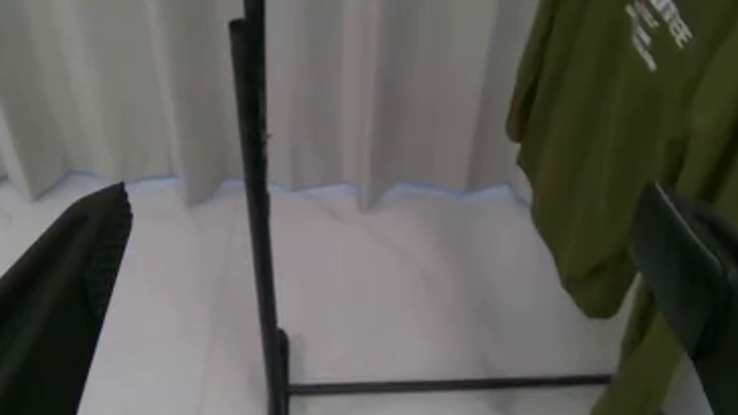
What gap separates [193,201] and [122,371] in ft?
1.599

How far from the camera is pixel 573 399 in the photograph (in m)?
1.209

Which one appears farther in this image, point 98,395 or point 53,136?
point 53,136

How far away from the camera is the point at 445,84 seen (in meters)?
1.447

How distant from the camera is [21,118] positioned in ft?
4.522

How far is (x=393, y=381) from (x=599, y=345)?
423 mm

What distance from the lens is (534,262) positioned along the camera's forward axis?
1489 mm

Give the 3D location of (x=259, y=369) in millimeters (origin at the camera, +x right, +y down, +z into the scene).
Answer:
(-203, 301, 1208)

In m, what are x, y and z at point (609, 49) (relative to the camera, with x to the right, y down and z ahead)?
(0.254, -0.167, 0.719)

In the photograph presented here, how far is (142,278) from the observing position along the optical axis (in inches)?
53.76

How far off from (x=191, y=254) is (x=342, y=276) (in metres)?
0.340

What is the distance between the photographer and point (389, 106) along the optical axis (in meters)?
1.445

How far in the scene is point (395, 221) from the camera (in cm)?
156.4

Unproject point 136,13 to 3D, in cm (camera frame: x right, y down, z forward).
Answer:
(-45.7, -38.1, 127.2)

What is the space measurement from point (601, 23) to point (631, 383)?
38.5 centimetres

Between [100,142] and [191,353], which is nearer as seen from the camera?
[191,353]

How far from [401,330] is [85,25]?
86.4cm

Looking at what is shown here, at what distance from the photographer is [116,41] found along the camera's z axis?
130.7 cm

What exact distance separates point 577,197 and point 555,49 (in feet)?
0.589

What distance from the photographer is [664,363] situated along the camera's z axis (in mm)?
675
